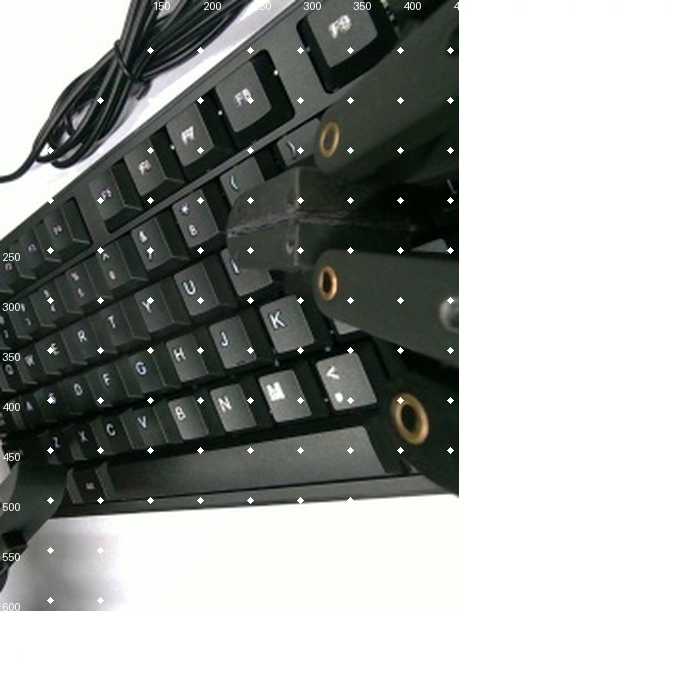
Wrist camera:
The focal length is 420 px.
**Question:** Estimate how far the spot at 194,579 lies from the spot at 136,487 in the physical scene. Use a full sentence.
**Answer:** Measured in 3D, the distance from the spot at 136,487 to the spot at 194,579 is 5.3 centimeters.

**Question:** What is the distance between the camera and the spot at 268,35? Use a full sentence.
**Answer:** Seen from the camera, the spot at 268,35 lies at a depth of 10.1 centimeters.

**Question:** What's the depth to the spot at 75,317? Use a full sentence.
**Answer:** The spot at 75,317 has a depth from the camera of 16.7 centimeters.

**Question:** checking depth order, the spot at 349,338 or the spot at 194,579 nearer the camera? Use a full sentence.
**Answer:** Out of the spot at 349,338 and the spot at 194,579, closest to the camera is the spot at 349,338.

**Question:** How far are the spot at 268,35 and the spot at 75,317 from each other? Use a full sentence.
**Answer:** The Euclidean distance from the spot at 268,35 to the spot at 75,317 measures 12.2 centimeters.

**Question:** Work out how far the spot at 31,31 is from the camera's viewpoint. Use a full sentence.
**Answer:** The camera is separated from the spot at 31,31 by 17.0 centimeters.

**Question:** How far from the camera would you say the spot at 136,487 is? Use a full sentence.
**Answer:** The estimated depth of the spot at 136,487 from the camera is 16.6 centimeters.

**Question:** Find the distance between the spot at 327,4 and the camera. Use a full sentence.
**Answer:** The depth of the spot at 327,4 is 9.0 centimeters.

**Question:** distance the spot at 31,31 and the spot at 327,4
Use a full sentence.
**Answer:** Measured in 3D, the distance from the spot at 31,31 to the spot at 327,4 is 14.3 centimeters.

